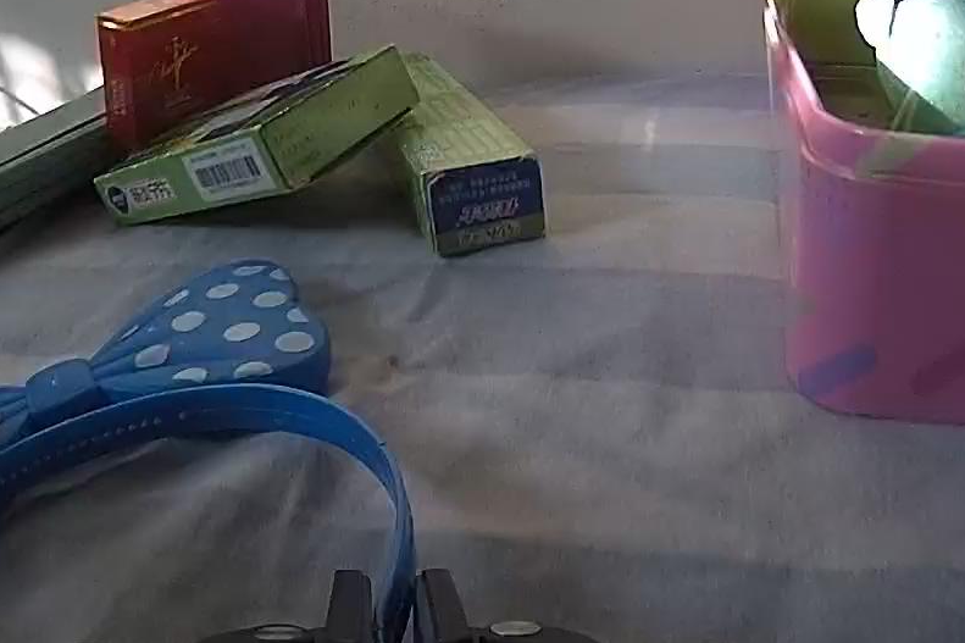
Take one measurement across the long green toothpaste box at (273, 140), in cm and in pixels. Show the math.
True span ≈ 12.7 cm
Edge pixels: (110, 210), (411, 81)
Span in the image = √((411 - 110)² + (210 - 81)²) = 327 px
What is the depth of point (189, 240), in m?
0.314
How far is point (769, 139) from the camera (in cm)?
32.8
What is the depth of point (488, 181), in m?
0.273
